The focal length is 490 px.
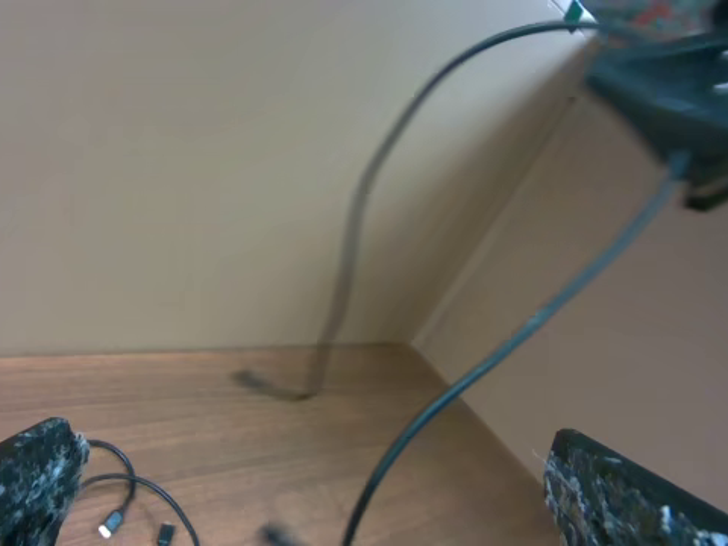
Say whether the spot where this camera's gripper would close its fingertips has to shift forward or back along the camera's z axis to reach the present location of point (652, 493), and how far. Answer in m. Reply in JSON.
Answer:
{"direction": "back", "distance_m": 0.023}

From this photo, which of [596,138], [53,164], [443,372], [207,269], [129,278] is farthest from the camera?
[443,372]

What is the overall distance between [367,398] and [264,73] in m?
0.604

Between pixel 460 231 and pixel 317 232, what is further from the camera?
pixel 460 231

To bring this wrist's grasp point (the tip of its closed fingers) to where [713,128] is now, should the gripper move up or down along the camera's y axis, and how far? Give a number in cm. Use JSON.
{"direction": "up", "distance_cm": 10.3}

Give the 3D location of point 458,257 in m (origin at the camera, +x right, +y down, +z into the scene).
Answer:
(0.204, -0.035, 1.102)

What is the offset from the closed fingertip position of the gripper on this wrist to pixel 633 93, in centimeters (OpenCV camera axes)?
(14.7, -12.6, 17.0)

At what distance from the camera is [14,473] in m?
0.071

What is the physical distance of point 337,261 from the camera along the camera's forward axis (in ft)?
2.899

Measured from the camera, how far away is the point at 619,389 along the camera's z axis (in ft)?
2.945

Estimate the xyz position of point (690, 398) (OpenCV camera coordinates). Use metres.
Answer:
(0.516, 0.199, 0.826)

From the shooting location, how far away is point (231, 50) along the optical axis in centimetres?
55.6

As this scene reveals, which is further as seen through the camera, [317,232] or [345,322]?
[345,322]

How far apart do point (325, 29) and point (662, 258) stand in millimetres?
664

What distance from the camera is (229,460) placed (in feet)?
2.150

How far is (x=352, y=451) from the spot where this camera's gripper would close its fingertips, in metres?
0.744

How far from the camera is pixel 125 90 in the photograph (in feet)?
1.679

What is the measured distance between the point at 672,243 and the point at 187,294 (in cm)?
79.3

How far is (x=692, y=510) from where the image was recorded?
68 mm

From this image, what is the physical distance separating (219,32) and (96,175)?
217 millimetres

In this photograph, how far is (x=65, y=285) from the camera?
604 millimetres

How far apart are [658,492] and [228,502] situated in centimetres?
62.6

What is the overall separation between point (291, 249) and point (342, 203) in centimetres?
11.0

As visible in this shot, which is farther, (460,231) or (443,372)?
(443,372)

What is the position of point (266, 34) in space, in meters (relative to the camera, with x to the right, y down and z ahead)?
(-0.116, -0.282, 0.569)

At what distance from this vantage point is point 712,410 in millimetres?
807

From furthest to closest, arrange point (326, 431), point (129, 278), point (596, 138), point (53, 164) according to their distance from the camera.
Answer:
point (596, 138)
point (326, 431)
point (129, 278)
point (53, 164)
